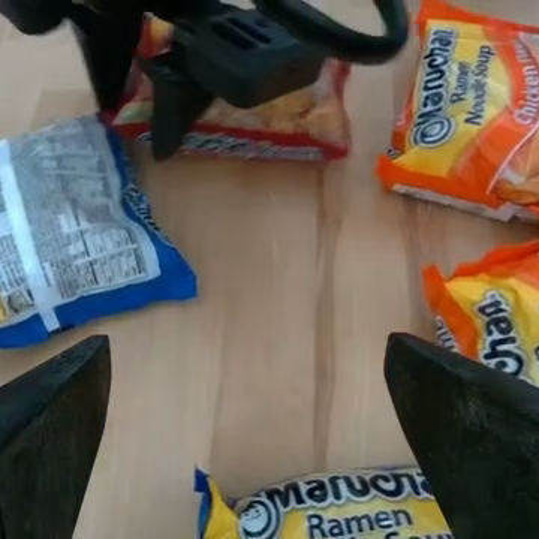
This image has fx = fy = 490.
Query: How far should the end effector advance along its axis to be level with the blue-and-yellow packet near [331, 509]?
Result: 4.1 cm
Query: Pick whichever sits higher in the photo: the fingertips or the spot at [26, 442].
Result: the fingertips
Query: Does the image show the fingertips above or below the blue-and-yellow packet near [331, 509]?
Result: above
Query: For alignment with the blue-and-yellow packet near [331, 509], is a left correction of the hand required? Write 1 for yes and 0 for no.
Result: 0
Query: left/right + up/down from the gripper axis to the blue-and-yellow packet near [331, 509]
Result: 3.5 cm to the right, then 8.7 cm down
